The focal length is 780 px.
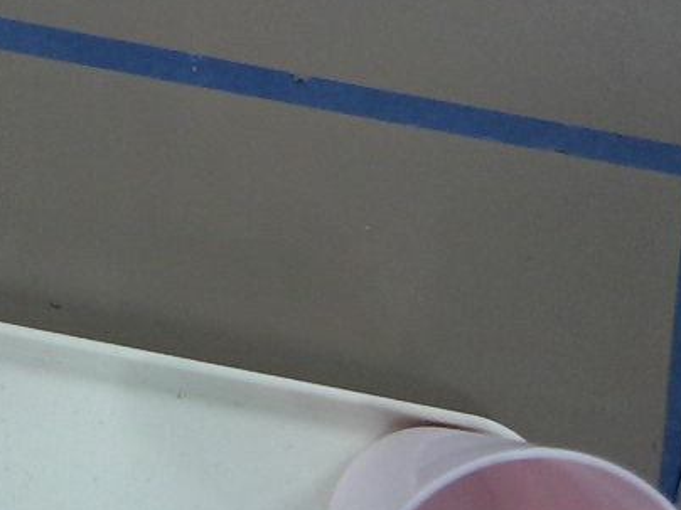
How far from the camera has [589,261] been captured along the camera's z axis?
252 mm

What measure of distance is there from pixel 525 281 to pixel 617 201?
0.133ft

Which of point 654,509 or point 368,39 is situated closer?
point 654,509

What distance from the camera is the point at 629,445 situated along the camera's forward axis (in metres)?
0.251

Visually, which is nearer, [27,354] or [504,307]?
[27,354]

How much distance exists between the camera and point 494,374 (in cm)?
24.5

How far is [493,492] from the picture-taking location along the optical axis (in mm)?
231

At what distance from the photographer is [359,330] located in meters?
0.238

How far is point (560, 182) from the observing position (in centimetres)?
25.1

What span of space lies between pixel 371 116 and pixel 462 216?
4.2 cm

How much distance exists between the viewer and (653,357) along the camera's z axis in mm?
254

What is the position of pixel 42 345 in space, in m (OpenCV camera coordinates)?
(-0.084, 0.026, 0.219)

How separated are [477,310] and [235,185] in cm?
8.3

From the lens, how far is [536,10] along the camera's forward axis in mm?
253

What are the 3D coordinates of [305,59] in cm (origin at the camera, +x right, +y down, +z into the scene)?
(-1.1, -6.1, 24.0)

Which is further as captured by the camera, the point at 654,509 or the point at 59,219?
the point at 59,219

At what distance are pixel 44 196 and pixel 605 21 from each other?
0.609ft

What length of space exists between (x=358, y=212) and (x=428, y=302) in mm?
35

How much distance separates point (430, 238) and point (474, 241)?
1.4cm

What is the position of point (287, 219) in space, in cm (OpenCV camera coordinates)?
(-1.6, -1.1, 23.6)

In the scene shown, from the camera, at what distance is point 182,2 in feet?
0.767

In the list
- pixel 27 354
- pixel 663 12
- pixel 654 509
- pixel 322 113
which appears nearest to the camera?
pixel 654 509

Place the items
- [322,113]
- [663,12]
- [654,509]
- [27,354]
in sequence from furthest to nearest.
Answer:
[663,12] → [322,113] → [27,354] → [654,509]
